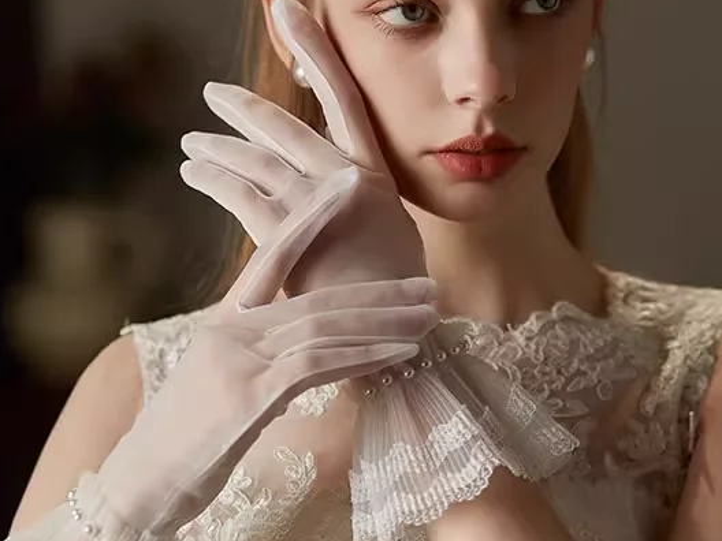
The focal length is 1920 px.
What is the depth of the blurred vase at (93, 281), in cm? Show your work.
Opposite edges: (67, 200), (67, 384)
Actual size: about 28.2 cm
Size in pixels = 384 - 200 = 184 px
Depth = focal length * actual size / size in pixels = 1920 * 28.2 / 184 = 294.3 cm
